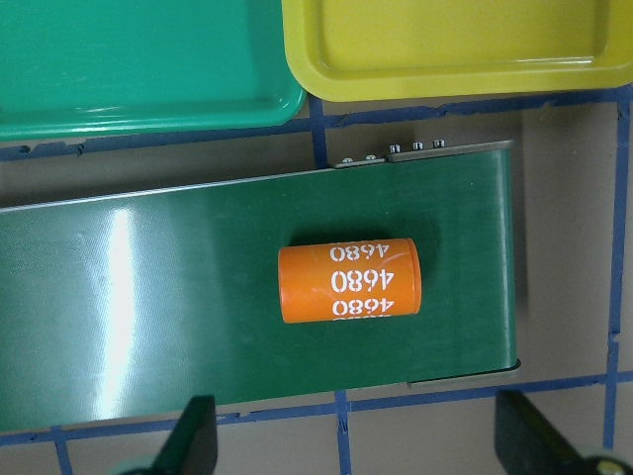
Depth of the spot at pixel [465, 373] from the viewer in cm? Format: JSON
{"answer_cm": 31.3}

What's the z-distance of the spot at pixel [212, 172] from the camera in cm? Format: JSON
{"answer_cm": 35.1}

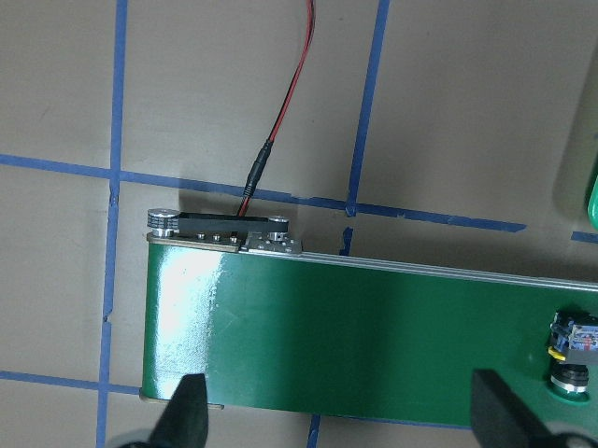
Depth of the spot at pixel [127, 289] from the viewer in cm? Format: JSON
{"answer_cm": 45.8}

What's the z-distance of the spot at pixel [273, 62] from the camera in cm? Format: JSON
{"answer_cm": 41.3}

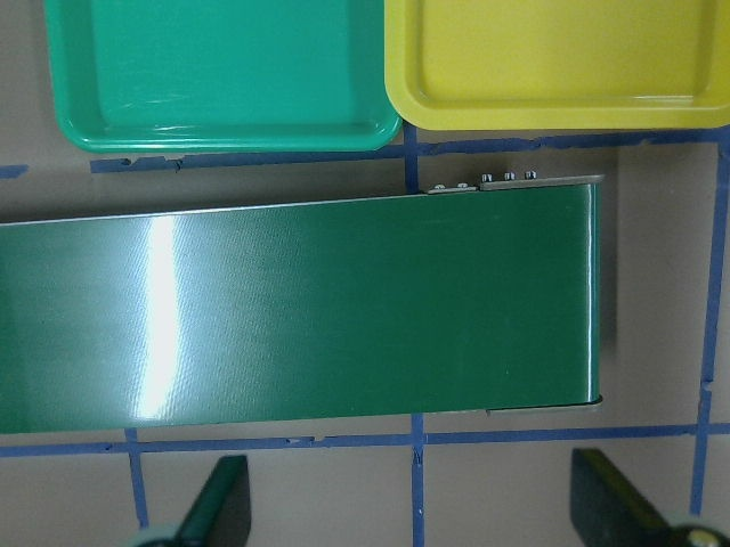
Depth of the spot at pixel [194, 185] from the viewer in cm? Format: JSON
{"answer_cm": 41.1}

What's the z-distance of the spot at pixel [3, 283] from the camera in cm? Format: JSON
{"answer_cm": 35.7}

